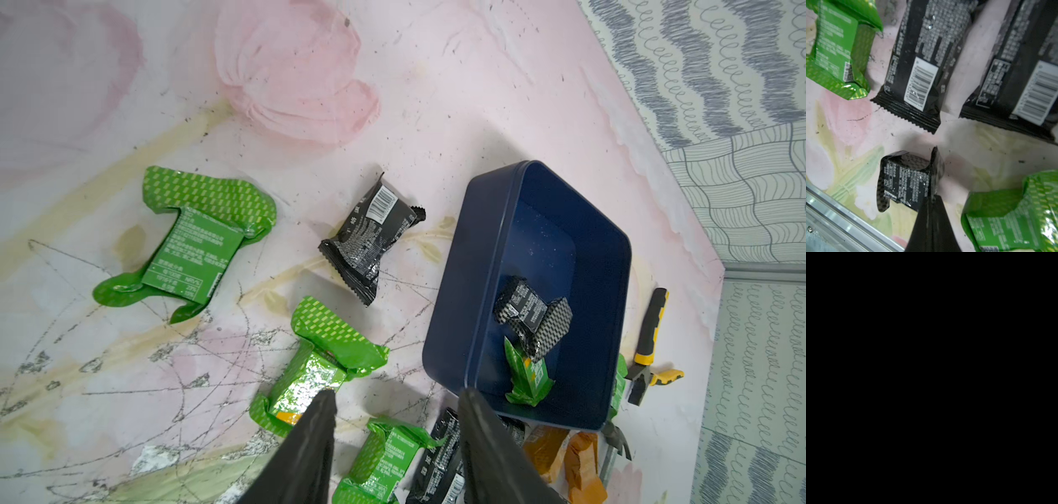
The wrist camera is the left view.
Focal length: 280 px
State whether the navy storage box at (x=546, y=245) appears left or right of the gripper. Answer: Right
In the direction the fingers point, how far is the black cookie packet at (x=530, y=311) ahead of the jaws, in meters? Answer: 0.153 meters
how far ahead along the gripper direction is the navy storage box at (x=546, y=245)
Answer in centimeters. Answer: 22.3 centimeters
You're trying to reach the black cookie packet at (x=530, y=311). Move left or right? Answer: Right
